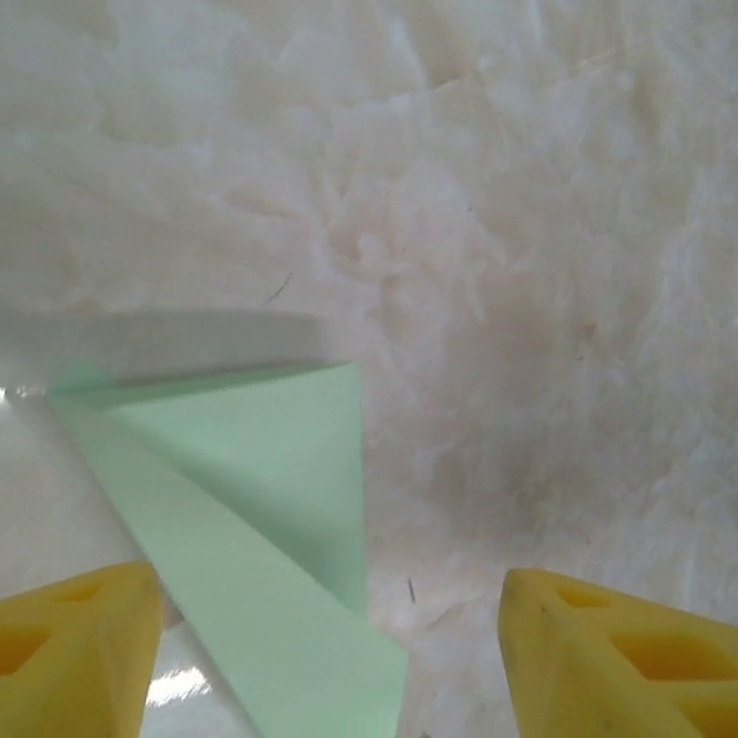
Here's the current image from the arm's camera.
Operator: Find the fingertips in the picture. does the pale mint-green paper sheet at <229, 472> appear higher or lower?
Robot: Higher.
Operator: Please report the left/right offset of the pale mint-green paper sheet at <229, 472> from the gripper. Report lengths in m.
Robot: 0.022 meters to the left.
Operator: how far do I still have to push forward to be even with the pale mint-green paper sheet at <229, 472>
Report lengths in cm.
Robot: 4.1 centimeters.
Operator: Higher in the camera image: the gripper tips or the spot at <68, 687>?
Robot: The gripper tips.
